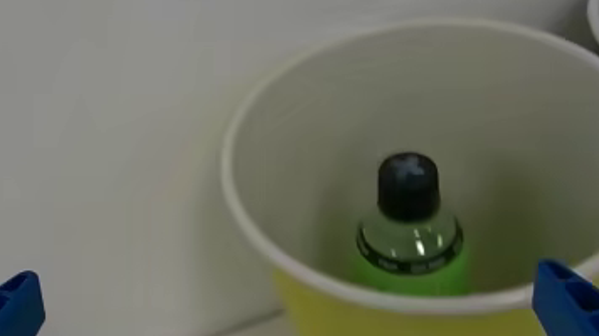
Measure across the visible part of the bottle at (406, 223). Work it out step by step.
Actual size: about 5.3 cm
Endpoints: (360, 223), (458, 223)
Size in the image = 458 - 360 = 98 px
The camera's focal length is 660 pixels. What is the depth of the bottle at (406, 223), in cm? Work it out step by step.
Distance from the camera = focal length * actual size / size in the image = 660 * 5.3 / 98 = 35.7 cm
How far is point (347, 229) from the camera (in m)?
0.458
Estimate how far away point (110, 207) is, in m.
0.417
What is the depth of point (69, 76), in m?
0.360
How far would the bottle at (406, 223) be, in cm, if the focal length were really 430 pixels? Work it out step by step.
Distance from the camera = focal length * actual size / size in the image = 430 * 5.3 / 98 = 23.3 cm
